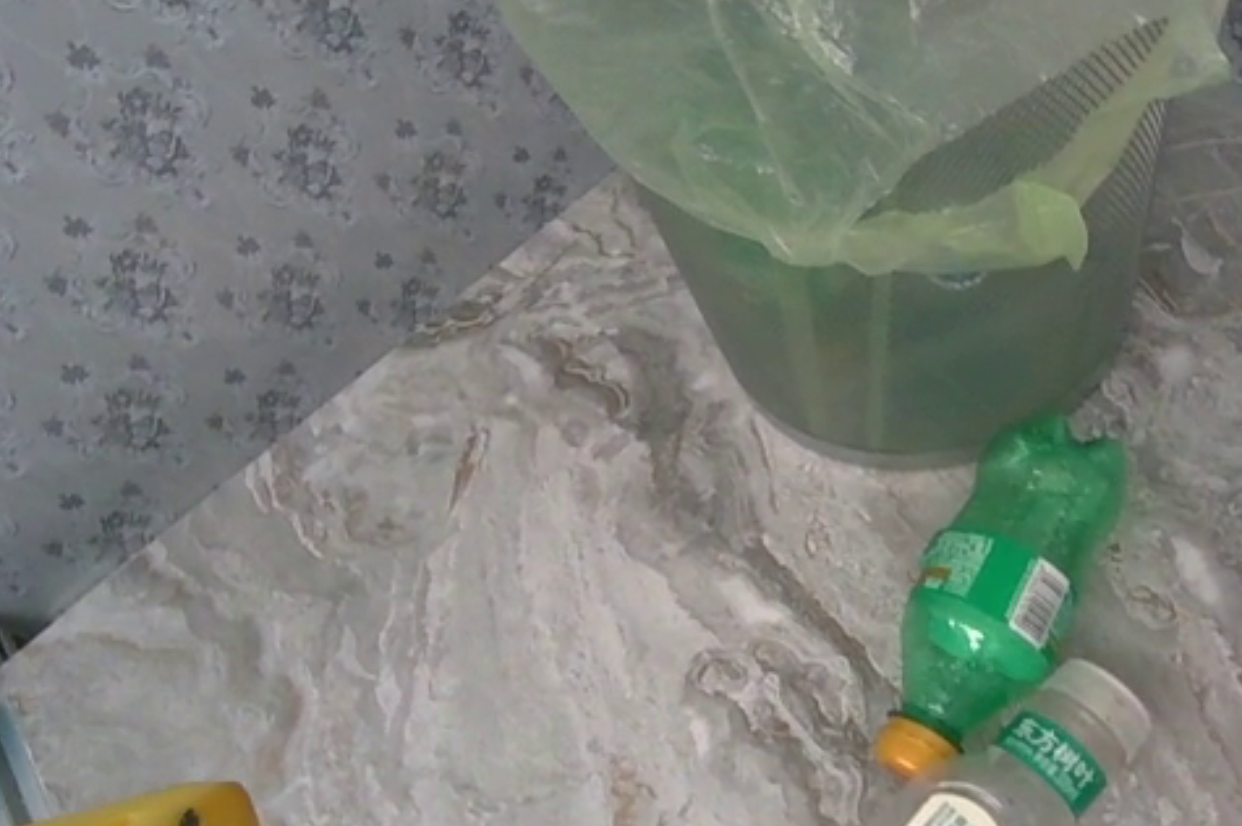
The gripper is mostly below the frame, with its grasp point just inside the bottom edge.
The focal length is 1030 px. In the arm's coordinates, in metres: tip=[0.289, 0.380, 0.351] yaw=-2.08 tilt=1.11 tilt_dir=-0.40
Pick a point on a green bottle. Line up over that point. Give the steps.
Green bottle: at (1013, 555)
Going straight down, the gripper lands: below the picture
Error right in the picture: about 0.040 m
Error up in the picture: about 0.174 m
Picture right, in the arm's axes = (cos(yaw), sin(yaw)) = (cos(-2.08), sin(-2.08)) = (-0.487, -0.873)
Picture up, in the arm's axes = (-sin(yaw), cos(yaw)) = (0.873, -0.487)
Move = error right * picture right + error up * picture up = 0.040 * (-0.487, -0.873) + 0.174 * (0.873, -0.487) = (0.132, -0.120) m
New position = tip + move = (0.289, 0.380) + (0.132, -0.120) = (0.421, 0.260) m
Length of the move = sqrt(0.132^2 + (-0.120)^2) = 0.178 m
Lined up before the move (within 0.02 m)? 0.178 >= 0.02, so no
